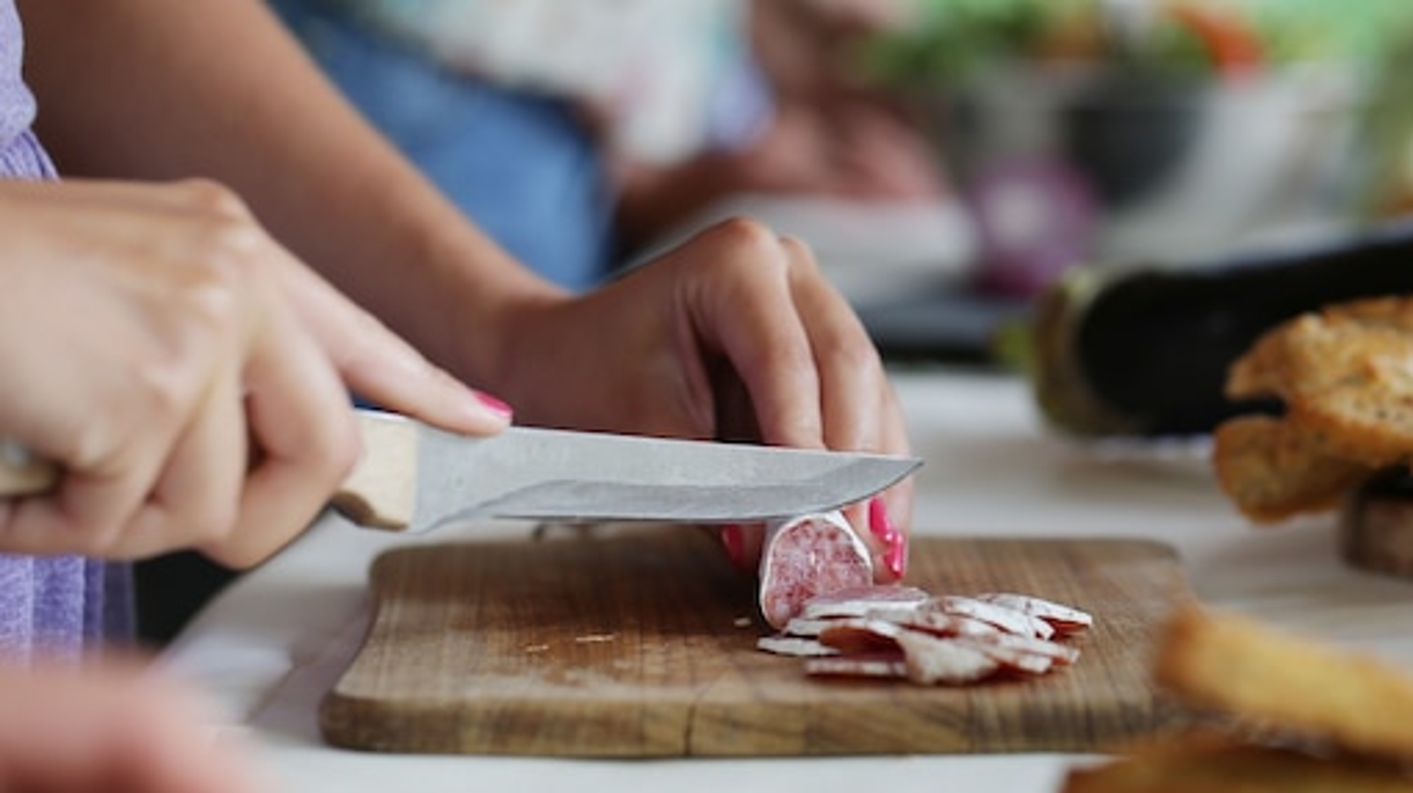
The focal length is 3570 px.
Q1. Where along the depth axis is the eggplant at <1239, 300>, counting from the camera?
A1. 1.412 m

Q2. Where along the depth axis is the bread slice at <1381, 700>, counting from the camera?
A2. 0.737 m

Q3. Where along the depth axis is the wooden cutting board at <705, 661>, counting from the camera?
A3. 0.981 m

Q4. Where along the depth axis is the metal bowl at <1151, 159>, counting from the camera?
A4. 2.010 m

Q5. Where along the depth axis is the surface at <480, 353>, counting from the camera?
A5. 1.212 m

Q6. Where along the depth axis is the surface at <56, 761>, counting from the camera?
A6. 0.687 m

